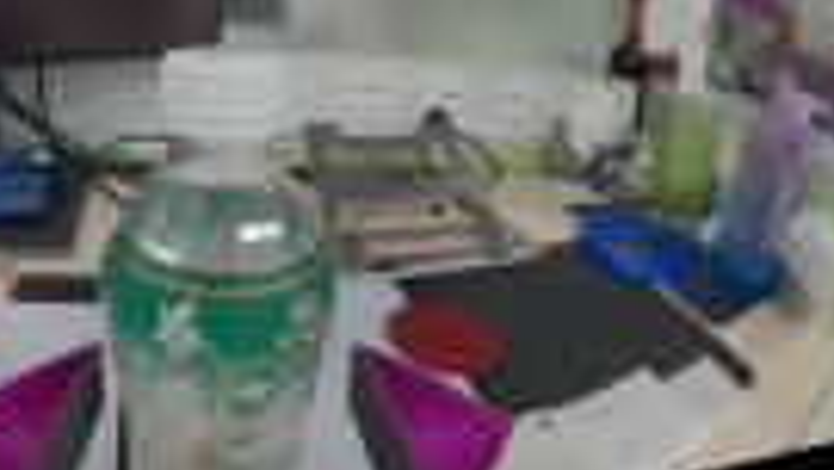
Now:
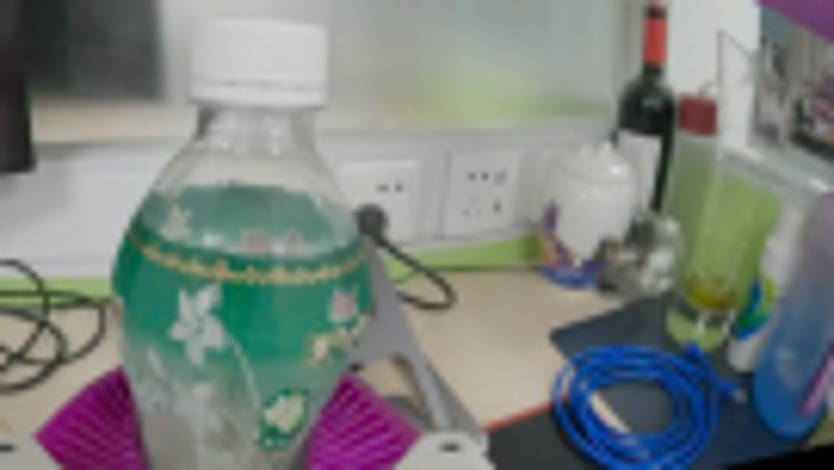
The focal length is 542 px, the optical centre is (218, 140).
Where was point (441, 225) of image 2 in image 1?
[485, 128]
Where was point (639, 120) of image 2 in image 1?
[623, 69]
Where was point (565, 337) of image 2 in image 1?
[576, 209]
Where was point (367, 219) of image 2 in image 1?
[435, 113]
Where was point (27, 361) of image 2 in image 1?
hidden
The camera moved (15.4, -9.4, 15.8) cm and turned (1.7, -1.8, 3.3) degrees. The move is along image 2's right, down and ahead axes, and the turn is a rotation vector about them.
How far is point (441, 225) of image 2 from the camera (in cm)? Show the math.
Match in image 1: (485, 128)
Lens distortion: too large to triangulate
Depth by eye ≈ 48.4 cm
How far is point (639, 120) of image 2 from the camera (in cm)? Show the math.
Match in image 1: (623, 69)
Lens distortion: too large to triangulate
Depth by eye ≈ 42.6 cm
